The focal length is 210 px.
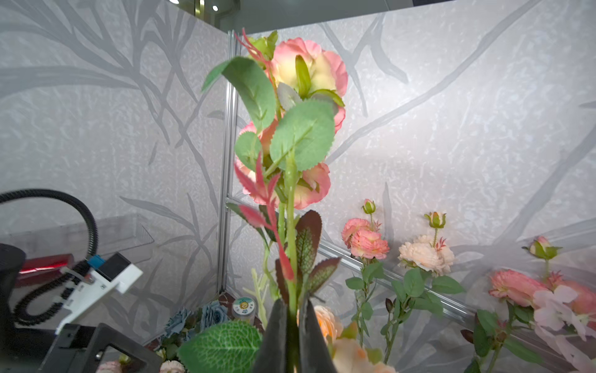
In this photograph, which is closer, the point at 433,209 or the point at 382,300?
the point at 433,209

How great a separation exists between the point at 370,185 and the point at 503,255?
0.282 meters

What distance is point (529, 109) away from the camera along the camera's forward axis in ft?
1.194

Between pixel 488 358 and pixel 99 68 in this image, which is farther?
pixel 99 68

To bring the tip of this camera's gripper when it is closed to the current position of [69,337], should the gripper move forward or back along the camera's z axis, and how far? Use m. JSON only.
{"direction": "forward", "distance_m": 0.121}

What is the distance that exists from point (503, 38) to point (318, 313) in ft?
1.726

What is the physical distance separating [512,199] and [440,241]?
14.5 cm

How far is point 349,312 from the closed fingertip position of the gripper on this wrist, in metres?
0.624

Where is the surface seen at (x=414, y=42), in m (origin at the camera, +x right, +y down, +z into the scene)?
(0.261, -0.286, 0.442)

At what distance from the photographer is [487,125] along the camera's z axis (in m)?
0.397

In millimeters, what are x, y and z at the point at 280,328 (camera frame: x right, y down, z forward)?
(-4, 46, 74)

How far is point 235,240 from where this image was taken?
0.875m

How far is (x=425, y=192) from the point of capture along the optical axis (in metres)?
0.472

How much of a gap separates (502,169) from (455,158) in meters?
0.074

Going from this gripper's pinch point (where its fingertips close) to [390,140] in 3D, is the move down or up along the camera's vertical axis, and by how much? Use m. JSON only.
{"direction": "up", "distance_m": 0.157}

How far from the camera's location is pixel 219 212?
34.00 inches

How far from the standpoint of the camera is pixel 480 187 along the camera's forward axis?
1.366 feet

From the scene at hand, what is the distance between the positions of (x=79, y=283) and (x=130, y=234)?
1.301ft

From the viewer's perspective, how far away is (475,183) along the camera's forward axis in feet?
1.379

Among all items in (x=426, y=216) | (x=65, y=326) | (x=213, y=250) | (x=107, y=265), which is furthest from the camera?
(x=213, y=250)

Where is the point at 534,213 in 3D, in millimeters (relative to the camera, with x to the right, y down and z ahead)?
(443, 43, 380)

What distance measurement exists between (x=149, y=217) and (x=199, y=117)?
1.101ft

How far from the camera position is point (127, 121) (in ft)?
1.792

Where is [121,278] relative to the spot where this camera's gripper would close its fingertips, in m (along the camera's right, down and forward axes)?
(-0.229, 0.063, 0.187)

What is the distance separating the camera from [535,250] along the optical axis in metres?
0.373

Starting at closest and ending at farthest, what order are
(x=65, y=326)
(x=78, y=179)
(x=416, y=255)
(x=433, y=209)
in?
1. (x=65, y=326)
2. (x=416, y=255)
3. (x=433, y=209)
4. (x=78, y=179)

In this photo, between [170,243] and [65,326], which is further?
[170,243]
